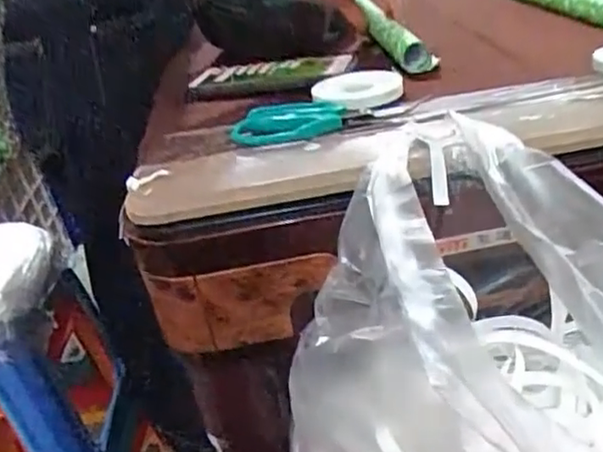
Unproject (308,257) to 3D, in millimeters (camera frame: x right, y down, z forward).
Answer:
(6, 23, 454)

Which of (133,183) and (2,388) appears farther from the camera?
(2,388)

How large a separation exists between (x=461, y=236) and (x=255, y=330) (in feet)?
0.543

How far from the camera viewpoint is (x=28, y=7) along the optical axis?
0.845m

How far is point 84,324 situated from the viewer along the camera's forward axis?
1.133 metres

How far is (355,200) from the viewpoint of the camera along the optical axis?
1.420ft

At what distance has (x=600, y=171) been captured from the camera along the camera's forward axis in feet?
1.504

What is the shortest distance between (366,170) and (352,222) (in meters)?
0.038

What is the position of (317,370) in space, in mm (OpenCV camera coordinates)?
(10, 91, 400)

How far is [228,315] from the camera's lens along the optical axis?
46.7 cm

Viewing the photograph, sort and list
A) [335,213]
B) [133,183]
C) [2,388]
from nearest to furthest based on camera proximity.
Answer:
[335,213]
[133,183]
[2,388]

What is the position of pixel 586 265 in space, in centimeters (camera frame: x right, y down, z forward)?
(14.4, 2.0, 31.1)

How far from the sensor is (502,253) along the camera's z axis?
0.467 metres

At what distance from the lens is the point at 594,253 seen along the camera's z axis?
12.21 inches

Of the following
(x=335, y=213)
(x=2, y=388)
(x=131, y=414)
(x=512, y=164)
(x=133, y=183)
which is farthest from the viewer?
(x=131, y=414)

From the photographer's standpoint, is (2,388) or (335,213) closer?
(335,213)

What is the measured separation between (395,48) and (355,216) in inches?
12.07

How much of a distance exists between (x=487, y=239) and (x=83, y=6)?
562mm

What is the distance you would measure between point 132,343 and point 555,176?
910 mm

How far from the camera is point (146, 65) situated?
0.826 m

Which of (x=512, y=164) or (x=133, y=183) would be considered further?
(x=133, y=183)

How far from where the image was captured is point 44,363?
2.942 ft

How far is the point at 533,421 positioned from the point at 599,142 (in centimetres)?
25.0
